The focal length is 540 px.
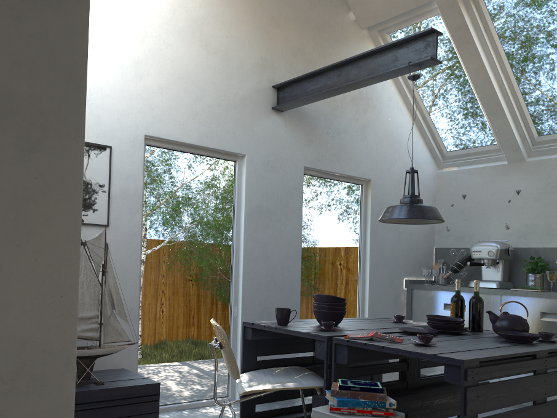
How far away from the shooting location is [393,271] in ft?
19.5

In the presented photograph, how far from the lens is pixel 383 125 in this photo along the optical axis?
5.98 metres

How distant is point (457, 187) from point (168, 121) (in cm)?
363

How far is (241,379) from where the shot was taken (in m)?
3.42

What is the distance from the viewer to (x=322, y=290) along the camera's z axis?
17.4ft

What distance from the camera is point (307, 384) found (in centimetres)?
311

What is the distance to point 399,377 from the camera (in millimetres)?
3468

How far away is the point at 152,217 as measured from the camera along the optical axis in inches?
162

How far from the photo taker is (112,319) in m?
3.26

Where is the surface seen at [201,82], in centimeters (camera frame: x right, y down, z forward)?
(-62, -102, 441)

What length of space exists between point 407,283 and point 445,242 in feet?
2.46

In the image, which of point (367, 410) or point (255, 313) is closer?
point (367, 410)

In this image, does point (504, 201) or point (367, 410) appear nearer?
point (367, 410)

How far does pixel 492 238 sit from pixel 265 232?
8.84 ft

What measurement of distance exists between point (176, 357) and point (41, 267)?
8.69 ft

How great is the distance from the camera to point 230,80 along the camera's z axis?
4618mm

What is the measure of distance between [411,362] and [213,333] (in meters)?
1.70

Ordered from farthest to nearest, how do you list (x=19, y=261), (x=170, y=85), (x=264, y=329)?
(x=170, y=85)
(x=264, y=329)
(x=19, y=261)

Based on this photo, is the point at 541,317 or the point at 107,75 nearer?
the point at 107,75

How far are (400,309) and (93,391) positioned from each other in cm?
388

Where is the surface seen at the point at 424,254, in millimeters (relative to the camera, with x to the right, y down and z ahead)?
(1652, 530, 6362)

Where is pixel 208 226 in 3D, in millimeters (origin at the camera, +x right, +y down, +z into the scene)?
(-591, 144, 4471)

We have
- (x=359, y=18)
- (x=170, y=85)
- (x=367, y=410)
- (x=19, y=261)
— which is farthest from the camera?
(x=359, y=18)
